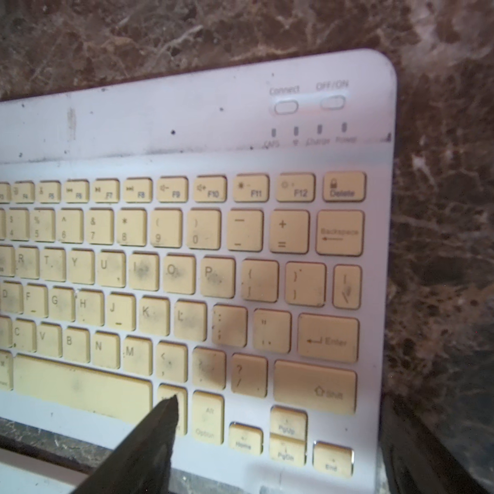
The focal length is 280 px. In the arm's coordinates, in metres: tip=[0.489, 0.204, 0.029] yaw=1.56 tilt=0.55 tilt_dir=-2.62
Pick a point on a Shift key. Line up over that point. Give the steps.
Shift key: at (309, 386)
Going straight down, the gripper lands at: (282, 403)
Gap right in the image ≈ 0.009 m
Gap up in the image ≈ 0.006 m
Image right, in the arm's axes = (cos(yaw), sin(yaw)) = (cos(1.56), sin(1.56)) = (0.011, 1.000)
Image up, in the arm's axes = (-sin(yaw), cos(yaw)) = (-1.000, 0.011)
Move = gap right × image right + gap up × image up = 0.009 × (0.011, 1.000) + 0.006 × (-1.000, 0.011) = (-0.006, 0.009) m
Target = tip + move = (0.489, 0.204) + (-0.006, 0.009) = (0.483, 0.213) m
Distance to move = √((-0.006)² + 0.009²) = 0.011 m
Lined up before the move (within 0.02 m)? 0.011 < 0.02, so yes
